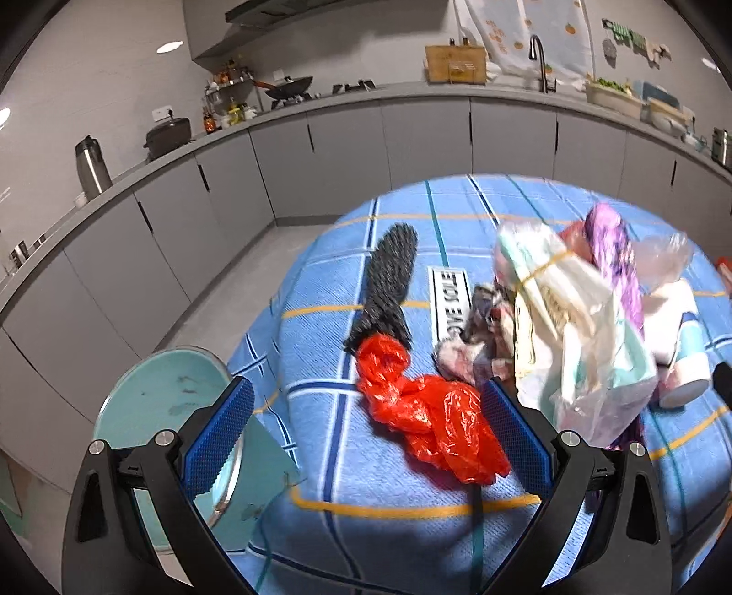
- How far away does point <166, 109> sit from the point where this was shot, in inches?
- 46.8 in
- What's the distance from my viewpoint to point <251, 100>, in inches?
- 66.5 in
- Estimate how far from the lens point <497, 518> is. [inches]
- 4.0 in
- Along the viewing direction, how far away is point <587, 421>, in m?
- 0.086 m
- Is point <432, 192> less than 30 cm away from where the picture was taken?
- No
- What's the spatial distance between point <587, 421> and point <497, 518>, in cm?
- 6.7 cm
